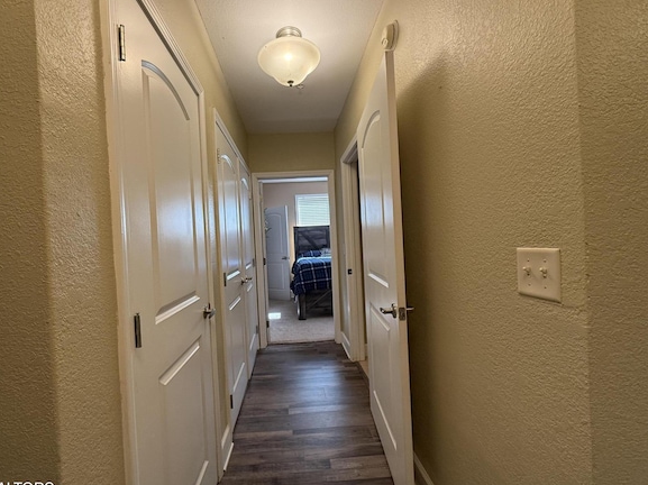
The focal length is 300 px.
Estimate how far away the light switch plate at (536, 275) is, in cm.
70.0
